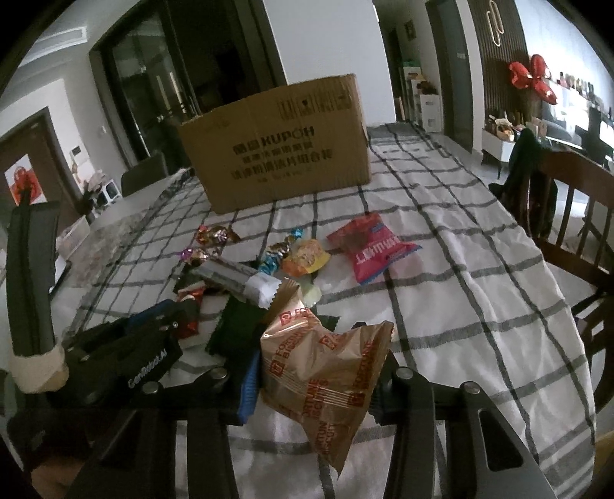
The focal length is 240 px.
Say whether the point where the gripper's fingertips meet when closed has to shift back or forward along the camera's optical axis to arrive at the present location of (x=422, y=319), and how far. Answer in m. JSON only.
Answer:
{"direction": "forward", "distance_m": 0.019}

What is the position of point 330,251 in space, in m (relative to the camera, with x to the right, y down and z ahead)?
(0.019, -0.012, 0.220)

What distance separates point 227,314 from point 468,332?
17.7cm

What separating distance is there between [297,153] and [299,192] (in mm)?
58

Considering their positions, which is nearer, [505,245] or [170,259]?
[505,245]

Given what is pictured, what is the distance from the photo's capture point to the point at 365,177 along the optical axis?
0.968 feet

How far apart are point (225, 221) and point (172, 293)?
0.441ft

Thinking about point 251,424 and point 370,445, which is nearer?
point 370,445

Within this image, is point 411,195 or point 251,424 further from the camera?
point 411,195

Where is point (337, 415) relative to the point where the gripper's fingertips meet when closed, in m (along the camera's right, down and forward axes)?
(0.009, 0.018, -0.057)

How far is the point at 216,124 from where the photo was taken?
23.6cm

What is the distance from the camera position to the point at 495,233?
181 mm

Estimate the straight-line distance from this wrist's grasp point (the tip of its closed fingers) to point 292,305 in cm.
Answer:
3.0

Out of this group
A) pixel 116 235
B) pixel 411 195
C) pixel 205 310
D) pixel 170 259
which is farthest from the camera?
pixel 116 235

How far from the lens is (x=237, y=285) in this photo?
186mm

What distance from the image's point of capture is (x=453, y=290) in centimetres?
15.5

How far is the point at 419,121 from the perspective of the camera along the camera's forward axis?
271.0 cm

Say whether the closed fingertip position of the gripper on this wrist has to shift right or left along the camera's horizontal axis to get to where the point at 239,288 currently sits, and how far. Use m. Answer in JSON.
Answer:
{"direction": "left", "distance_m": 0.059}

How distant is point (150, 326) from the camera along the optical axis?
116 millimetres

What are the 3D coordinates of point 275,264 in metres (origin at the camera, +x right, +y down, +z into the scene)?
(-0.031, 0.000, 0.205)

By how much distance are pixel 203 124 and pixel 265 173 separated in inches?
4.19

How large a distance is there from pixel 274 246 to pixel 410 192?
0.592 feet

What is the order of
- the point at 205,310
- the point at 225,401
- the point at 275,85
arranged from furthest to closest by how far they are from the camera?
the point at 275,85, the point at 205,310, the point at 225,401

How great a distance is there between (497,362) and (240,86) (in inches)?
71.70

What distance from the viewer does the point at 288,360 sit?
0.087 m

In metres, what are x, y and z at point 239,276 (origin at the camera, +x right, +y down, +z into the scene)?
(-0.059, 0.010, 0.189)

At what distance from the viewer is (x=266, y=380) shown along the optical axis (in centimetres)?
8.9
